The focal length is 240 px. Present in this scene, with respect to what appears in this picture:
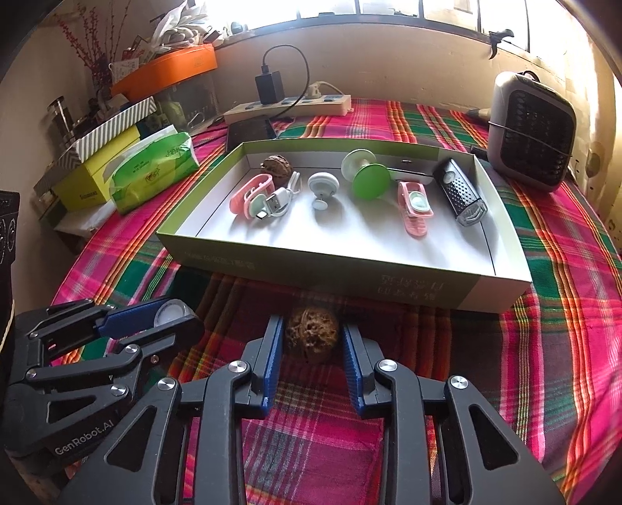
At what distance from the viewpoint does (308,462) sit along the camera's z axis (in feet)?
0.273

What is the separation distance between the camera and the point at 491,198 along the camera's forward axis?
0.139 m

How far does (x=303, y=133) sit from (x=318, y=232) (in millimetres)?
212

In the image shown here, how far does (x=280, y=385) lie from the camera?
111mm

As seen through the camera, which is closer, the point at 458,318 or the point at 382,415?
the point at 382,415

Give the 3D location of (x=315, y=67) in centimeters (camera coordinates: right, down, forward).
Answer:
(1.4, -45.0, 42.1)

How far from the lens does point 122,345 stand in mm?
84

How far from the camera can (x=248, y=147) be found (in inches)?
9.22

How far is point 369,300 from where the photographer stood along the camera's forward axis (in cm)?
13.6

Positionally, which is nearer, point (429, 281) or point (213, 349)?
point (429, 281)

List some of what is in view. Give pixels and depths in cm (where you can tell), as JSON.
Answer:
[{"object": "small heater", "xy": [530, 132]}, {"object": "brown walnut", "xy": [311, 338], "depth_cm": 10.4}]

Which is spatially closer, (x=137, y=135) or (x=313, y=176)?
(x=313, y=176)

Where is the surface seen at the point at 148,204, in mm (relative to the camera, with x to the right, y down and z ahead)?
(-213, -74, 257)

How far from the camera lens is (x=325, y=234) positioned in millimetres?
174

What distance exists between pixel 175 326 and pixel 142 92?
1.827 ft

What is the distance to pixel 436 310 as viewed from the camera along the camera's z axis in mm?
124

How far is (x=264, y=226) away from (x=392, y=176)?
0.370 feet

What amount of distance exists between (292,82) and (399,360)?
604 millimetres
